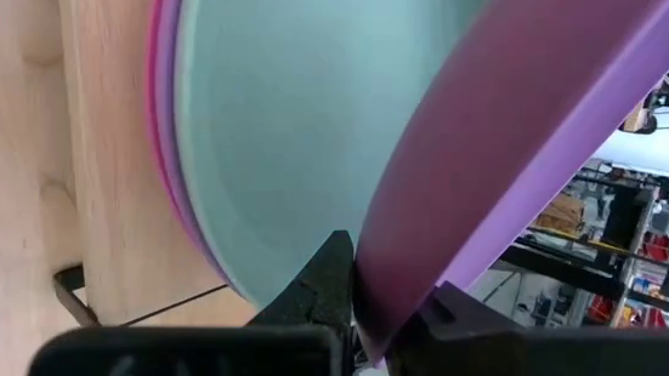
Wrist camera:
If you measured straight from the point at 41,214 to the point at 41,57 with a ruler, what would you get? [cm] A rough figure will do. Around 6 cm.
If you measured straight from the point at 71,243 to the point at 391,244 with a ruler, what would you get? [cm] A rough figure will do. Around 15 cm.
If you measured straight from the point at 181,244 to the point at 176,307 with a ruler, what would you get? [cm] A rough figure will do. Around 3 cm.
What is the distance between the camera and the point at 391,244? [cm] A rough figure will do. Around 8 cm.
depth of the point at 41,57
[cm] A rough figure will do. Around 14 cm.
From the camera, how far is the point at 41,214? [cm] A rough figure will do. Around 15 cm.
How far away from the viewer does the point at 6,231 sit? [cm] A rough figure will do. Around 14 cm.
